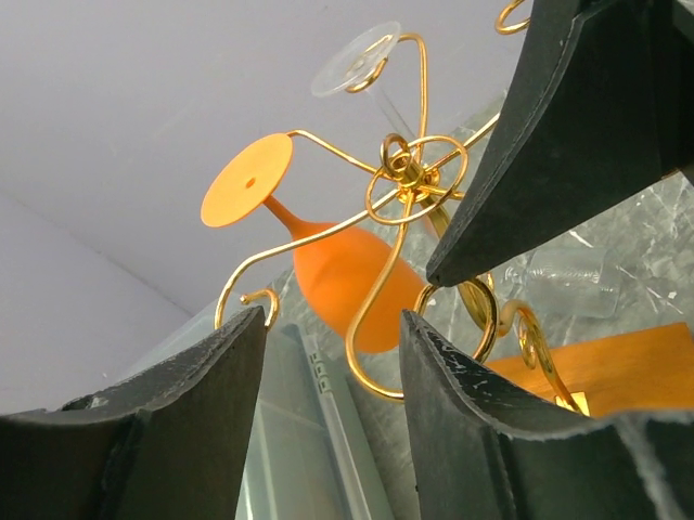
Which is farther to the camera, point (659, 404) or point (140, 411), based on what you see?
point (659, 404)

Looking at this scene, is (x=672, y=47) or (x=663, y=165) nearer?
(x=672, y=47)

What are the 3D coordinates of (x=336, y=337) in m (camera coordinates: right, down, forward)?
(-0.015, 0.110, 0.665)

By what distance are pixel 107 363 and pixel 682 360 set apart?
61.5cm

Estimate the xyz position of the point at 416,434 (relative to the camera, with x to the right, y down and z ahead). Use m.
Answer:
(0.018, 0.045, 0.121)

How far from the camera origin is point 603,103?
0.11 meters

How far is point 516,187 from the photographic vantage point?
12.4 cm

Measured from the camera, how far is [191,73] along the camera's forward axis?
63.0 centimetres

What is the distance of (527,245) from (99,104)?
63.8 cm

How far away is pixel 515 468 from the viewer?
0.170 ft

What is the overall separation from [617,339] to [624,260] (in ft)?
0.34

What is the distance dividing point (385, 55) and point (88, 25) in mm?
461

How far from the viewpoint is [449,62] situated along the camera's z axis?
725mm

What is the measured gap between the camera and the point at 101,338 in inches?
23.78

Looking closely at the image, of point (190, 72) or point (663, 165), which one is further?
point (190, 72)

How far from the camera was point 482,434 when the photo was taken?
0.208 ft

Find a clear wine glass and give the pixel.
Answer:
(356, 60)

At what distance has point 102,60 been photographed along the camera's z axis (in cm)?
59.1
